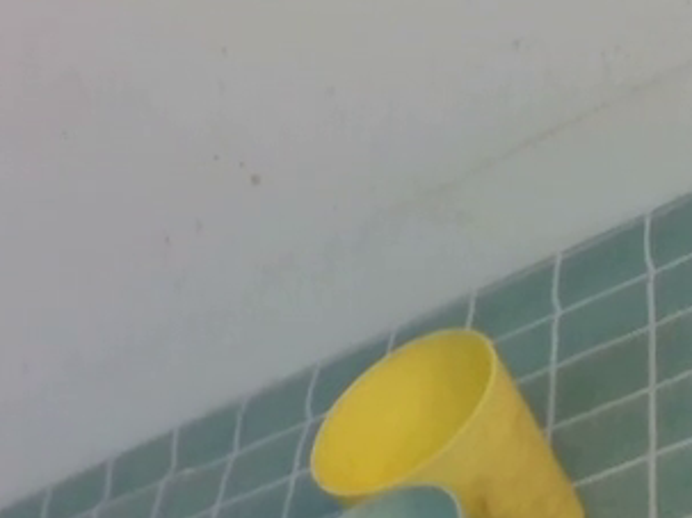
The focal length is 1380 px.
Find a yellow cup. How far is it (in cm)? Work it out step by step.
Location: (439, 416)
Opposite edges: (352, 385), (580, 510)
Span in the image = √((580 - 352)² + (510 - 385)²) = 260 px
Physical span ≈ 9.8 cm
Depth = focal length · physical span / span in the image = 1380 · 9.8 / 260 = 52.0 cm
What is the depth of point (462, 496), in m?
0.464
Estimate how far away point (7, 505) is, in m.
0.769
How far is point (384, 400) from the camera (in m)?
0.522
